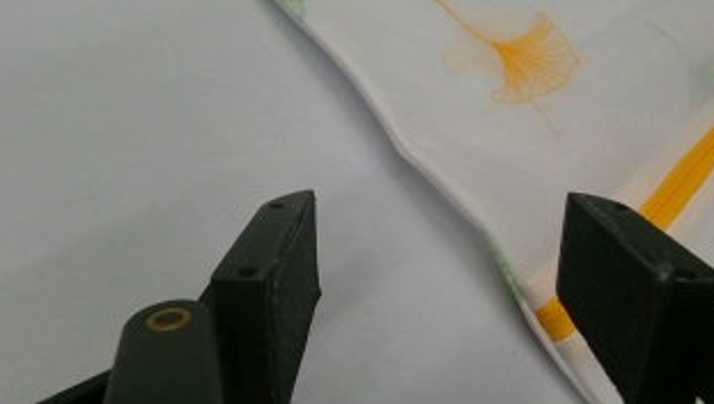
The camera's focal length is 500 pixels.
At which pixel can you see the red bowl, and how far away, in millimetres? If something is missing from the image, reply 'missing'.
missing

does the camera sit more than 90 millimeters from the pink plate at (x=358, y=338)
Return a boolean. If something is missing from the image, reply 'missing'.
missing

